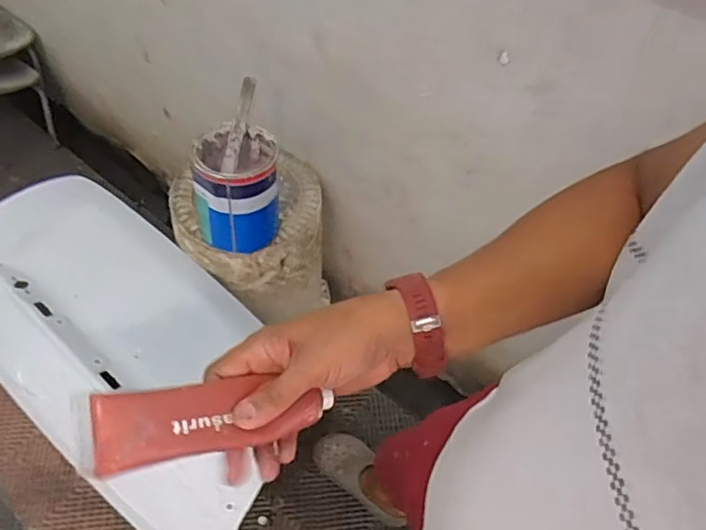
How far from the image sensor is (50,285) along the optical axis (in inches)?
47.88

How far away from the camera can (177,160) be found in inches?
67.92

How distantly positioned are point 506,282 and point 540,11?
0.499m

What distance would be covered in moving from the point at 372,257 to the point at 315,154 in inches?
12.90

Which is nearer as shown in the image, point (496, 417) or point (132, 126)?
point (496, 417)

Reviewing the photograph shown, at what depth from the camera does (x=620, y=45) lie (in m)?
0.695

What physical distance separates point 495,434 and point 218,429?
0.639 feet

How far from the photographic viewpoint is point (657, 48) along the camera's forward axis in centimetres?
67.7

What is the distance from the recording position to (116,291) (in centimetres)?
121.8

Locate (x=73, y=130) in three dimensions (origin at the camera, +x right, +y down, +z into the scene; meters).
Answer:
(-0.976, -0.470, 2.015)

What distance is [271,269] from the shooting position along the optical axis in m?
1.239

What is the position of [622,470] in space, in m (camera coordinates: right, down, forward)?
(0.126, 0.096, 0.269)

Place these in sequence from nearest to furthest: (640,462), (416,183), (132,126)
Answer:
(640,462) → (416,183) → (132,126)

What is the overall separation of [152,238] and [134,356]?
27.8 centimetres

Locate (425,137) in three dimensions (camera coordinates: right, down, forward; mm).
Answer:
(126, -223, 1008)

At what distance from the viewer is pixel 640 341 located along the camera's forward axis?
0.901ft

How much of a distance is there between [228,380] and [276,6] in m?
0.811

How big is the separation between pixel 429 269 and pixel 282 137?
45.7 centimetres

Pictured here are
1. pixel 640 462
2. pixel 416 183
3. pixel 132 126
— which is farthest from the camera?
pixel 132 126

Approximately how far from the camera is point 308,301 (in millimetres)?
1410

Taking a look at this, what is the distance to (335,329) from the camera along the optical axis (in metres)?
0.408

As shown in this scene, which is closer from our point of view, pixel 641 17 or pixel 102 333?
pixel 641 17

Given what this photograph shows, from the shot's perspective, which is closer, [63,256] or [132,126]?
[63,256]
